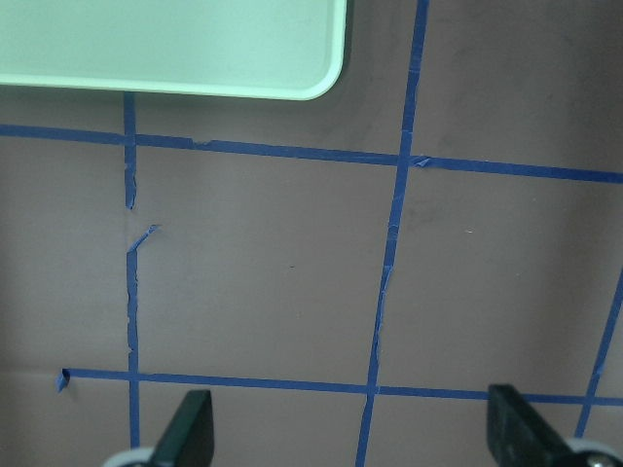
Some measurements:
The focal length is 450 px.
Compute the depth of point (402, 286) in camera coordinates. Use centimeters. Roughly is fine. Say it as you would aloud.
Forty-four centimetres.
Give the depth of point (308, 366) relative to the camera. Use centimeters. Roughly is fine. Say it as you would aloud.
Forty-six centimetres.
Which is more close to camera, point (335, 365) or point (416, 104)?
Point (416, 104).
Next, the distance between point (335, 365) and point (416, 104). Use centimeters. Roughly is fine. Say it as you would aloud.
Twenty-seven centimetres.
